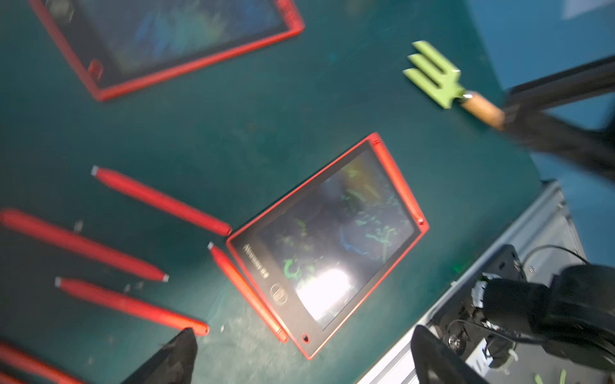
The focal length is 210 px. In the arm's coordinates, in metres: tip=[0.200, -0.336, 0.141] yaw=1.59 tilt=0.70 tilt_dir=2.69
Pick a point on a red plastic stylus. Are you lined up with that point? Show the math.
Red plastic stylus: pixel (118, 181)
Spot straight below the gripper: (258, 282)
Offset right in the picture ≈ -0.119 m
Offset up in the picture ≈ 0.085 m
Picture right, in the arm's axes = (cos(yaw), sin(yaw)) = (cos(1.59), sin(1.59)) = (-0.019, 1.000)
Picture up, in the arm's axes = (-sin(yaw), cos(yaw)) = (-1.000, -0.019)
Move = offset right × picture right + offset up × picture up = -0.119 × (-0.019, 1.000) + 0.085 × (-1.000, -0.019) = (-0.083, -0.121) m
Target = tip + move = (0.200, -0.336) + (-0.083, -0.121) = (0.117, -0.457) m
Distance to move = √((-0.083)² + (-0.121)²) = 0.147 m
Lined up (within 0.02 m)? 0.147 ≥ 0.02, so no
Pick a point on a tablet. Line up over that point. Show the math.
Tablet: pixel (317, 251)
Spot straight below the gripper: (258, 282)
Offset right in the picture ≈ 0.064 m
Offset up in the picture ≈ 0.028 m
Picture right, in the arm's axes = (cos(yaw), sin(yaw)) = (cos(1.59), sin(1.59)) = (-0.019, 1.000)
Picture up, in the arm's axes = (-sin(yaw), cos(yaw)) = (-1.000, -0.019)
Move = offset right × picture right + offset up × picture up = 0.064 × (-0.019, 1.000) + 0.028 × (-1.000, -0.019) = (-0.029, 0.063) m
Target = tip + move = (0.200, -0.336) + (-0.029, 0.063) = (0.171, -0.273) m
Distance to move = √((-0.029)² + 0.063²) = 0.069 m
Lined up to begin with (within 0.02 m)? 0.069 ≥ 0.02, so no
